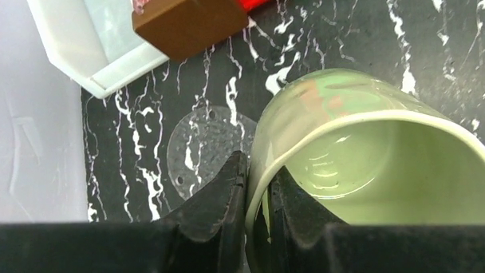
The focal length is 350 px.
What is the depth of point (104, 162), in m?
0.424
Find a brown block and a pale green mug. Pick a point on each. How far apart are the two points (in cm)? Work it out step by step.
Brown block: pixel (195, 14), depth ≈ 26.5 cm
Pale green mug: pixel (388, 163), depth ≈ 17.9 cm
Gap across the image ≈ 15.6 cm
Depth gap = 26.5 - 17.9 = 8.6 cm
Distance = √(gap across the image² + depth gap²) = √(15.6² + 8.6²) = 17.8 cm
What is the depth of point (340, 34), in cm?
34.3
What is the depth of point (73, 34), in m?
0.383
